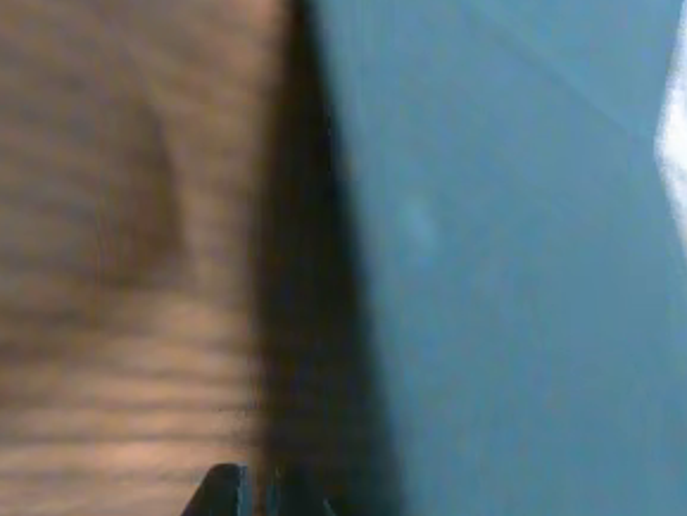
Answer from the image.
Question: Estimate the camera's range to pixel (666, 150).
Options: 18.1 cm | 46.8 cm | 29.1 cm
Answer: 29.1 cm

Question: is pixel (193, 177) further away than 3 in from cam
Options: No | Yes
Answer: Yes

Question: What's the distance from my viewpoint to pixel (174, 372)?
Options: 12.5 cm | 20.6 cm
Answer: 12.5 cm

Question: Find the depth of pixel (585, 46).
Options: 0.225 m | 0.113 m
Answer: 0.225 m

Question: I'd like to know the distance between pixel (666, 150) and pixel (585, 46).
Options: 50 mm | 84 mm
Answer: 84 mm

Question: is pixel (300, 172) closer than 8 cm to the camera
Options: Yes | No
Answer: No

